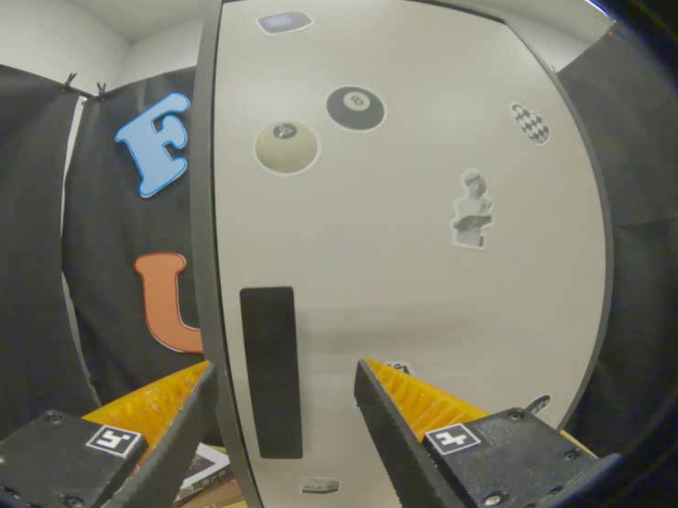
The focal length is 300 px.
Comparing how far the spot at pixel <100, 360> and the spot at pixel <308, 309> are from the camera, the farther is the spot at pixel <100, 360>.
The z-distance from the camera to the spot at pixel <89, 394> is 0.78 m.
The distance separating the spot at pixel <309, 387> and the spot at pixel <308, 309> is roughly 0.07 m.
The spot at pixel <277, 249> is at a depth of 0.20 m.
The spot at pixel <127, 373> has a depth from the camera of 0.81 m.
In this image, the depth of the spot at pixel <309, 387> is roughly 0.20 m.
